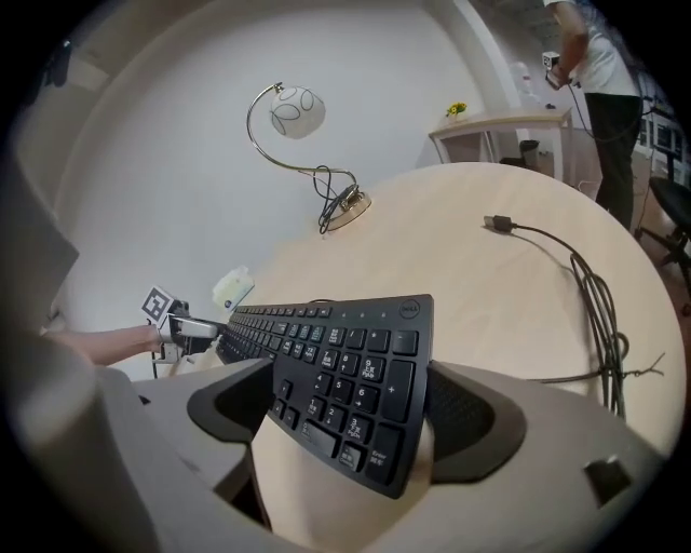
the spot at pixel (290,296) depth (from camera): 300 millimetres
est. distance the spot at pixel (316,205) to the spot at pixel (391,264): 987 millimetres
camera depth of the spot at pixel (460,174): 268 millimetres
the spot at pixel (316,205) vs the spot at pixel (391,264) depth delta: 827 millimetres
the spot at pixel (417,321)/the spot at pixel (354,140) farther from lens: the spot at pixel (354,140)
